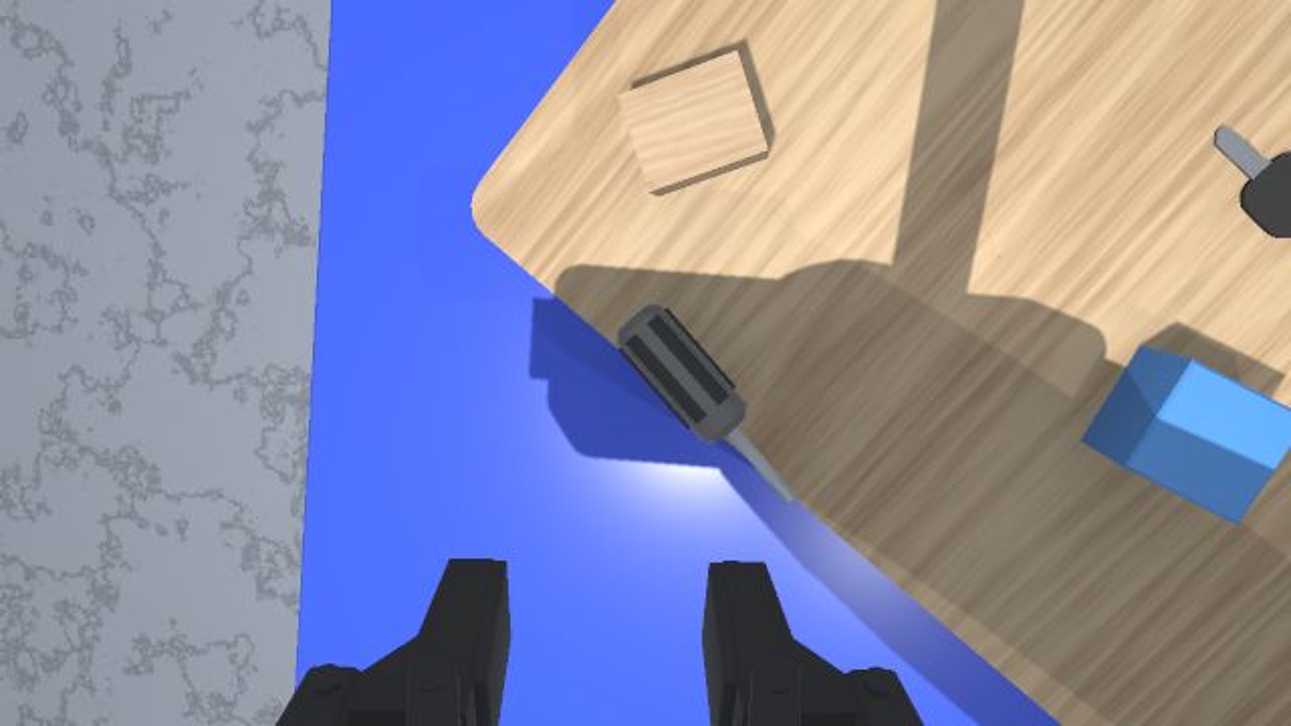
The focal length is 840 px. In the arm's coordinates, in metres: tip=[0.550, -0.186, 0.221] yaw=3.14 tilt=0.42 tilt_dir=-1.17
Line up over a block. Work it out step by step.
Block: at (694, 126)
Going straight down, the gripper lands at: (686, 419)
Error right in the picture ≈ 0.002 m
Error up in the picture ≈ 0.102 m
Picture right, in the arm's axes = (cos(yaw), sin(yaw)) = (cos(3.14), sin(3.14)) = (-1.000, 0.002)
Picture up, in the arm's axes = (-sin(yaw), cos(yaw)) = (-0.002, -1.000)
Move = error right · picture right + error up · picture up = 0.002 · (-1.000, 0.002) + 0.102 · (-0.002, -1.000) = (-0.002, -0.102) m
Goal = tip + move = (0.550, -0.186) + (-0.002, -0.102) = (0.548, -0.288) m
Distance to move = √((-0.002)² + (-0.102)²) = 0.102 m
Lined up before the move (within 0.02 m)? 0.102 ≥ 0.02, so no
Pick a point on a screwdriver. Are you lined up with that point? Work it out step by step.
Screwdriver: at (690, 384)
Going straight down, the gripper lands at: (686, 419)
Error right in the picture ≈ 0.002 m
Error up in the picture ≈ 0.017 m
Picture right, in the arm's axes = (cos(yaw), sin(yaw)) = (cos(3.14), sin(3.14)) = (-1.000, 0.002)
Picture up, in the arm's axes = (-sin(yaw), cos(yaw)) = (-0.002, -1.000)
Move = error right · picture right + error up · picture up = 0.002 · (-1.000, 0.002) + 0.017 · (-0.002, -1.000) = (-0.002, -0.017) m
Goal = tip + move = (0.550, -0.186) + (-0.002, -0.017) = (0.548, -0.203) m
Distance to move = √((-0.002)² + (-0.017)²) = 0.017 m
Lined up (within 0.02 m)? 0.017 < 0.02, so yes
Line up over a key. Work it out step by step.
Key: at (1261, 184)
Going straight down, the gripper lands at: (686, 419)
Error right in the picture ≈ 0.185 m
Error up in the picture ≈ 0.087 m
Picture right, in the arm's axes = (cos(yaw), sin(yaw)) = (cos(3.14), sin(3.14)) = (-1.000, 0.002)
Picture up, in the arm's axes = (-sin(yaw), cos(yaw)) = (-0.002, -1.000)
Move = error right · picture right + error up · picture up = 0.185 · (-1.000, 0.002) + 0.087 · (-0.002, -1.000) = (-0.185, -0.087) m
Goal = tip + move = (0.550, -0.186) + (-0.185, -0.087) = (0.365, -0.273) m
Distance to move = √((-0.185)² + (-0.087)²) = 0.204 m
Lined up before the move (within 0.02 m)? 0.204 ≥ 0.02, so no
